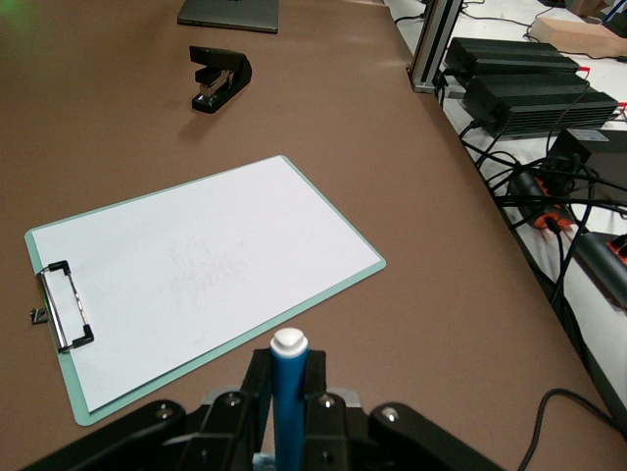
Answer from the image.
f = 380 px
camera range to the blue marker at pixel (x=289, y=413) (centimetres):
14.7
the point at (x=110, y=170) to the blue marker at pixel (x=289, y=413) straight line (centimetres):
42.5
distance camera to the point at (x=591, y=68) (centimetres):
95.1
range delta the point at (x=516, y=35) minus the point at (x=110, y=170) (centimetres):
58.9
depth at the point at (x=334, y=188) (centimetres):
49.2
